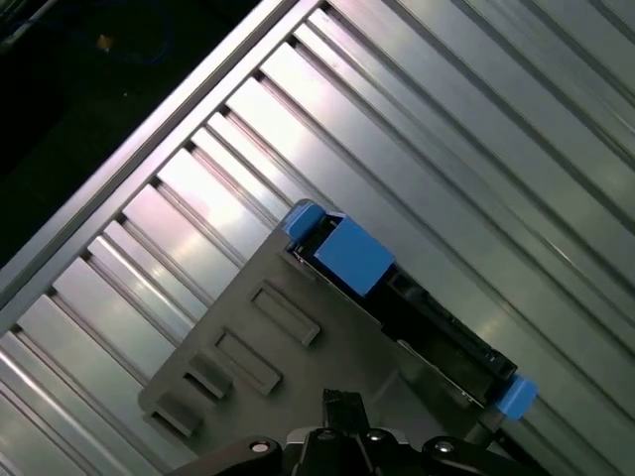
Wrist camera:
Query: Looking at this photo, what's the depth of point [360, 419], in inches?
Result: Point [360, 419] sits about 5.2 in away.
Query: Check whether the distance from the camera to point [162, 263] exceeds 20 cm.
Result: yes
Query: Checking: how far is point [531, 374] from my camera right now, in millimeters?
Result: It's roughly 313 mm from the lens.
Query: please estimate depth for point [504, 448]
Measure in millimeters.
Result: Depth: 287 mm.
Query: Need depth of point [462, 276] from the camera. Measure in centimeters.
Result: Roughly 31.4 cm.
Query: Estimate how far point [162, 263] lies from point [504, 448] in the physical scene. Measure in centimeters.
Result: Around 29.5 cm.
